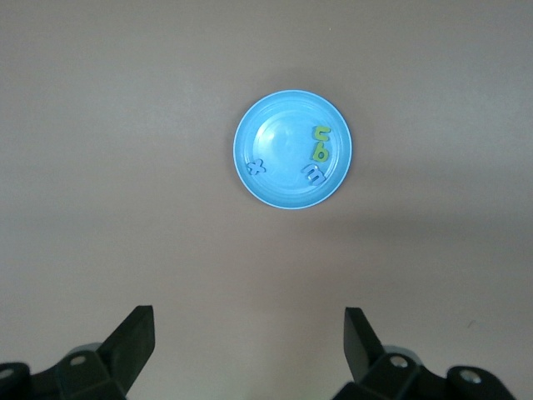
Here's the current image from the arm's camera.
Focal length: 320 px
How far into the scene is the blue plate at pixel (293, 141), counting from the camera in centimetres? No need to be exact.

56 cm

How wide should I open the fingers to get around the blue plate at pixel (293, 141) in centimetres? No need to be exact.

20 cm

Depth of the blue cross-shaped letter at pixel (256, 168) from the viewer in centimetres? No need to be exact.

57 cm

